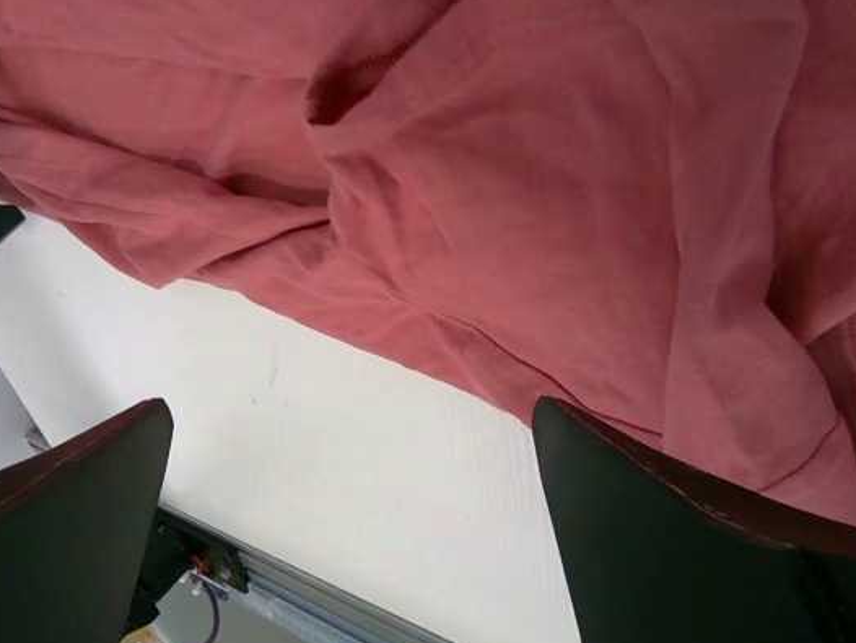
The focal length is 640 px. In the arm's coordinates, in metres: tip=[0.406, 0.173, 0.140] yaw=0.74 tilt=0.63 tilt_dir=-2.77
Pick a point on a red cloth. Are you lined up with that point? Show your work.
Red cloth: pixel (536, 166)
Going straight down, the gripper lands at: (524, 220)
Error right in the image ~ 0.000 m
Error up in the image ~ 0.018 m
Image right, in the arm's axes = (cos(yaw), sin(yaw)) = (cos(0.74), sin(0.74)) = (0.738, 0.674)
Image up, in the arm's axes = (-sin(yaw), cos(yaw)) = (-0.674, 0.738)
Move = error right * image right + error up * image up = 0.000 * (0.738, 0.674) + 0.018 * (-0.674, 0.738) = (-0.012, 0.013) m
Goal = tip + move = (0.406, 0.173) + (-0.012, 0.013) = (0.394, 0.186) m
Length of the move = sqrt((-0.012)**2 + 0.013**2) = 0.018 m
Lined up (within 0.02 m)? 0.018 < 0.02, so yes
